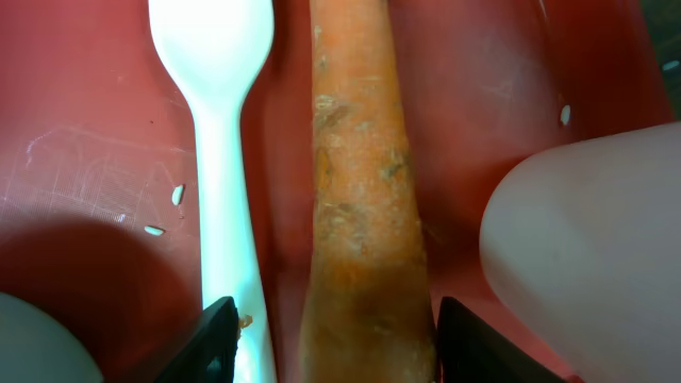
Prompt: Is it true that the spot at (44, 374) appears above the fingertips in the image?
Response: no

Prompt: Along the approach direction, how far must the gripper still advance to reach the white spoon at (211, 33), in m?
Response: 0.032

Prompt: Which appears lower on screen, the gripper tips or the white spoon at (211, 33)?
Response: the gripper tips

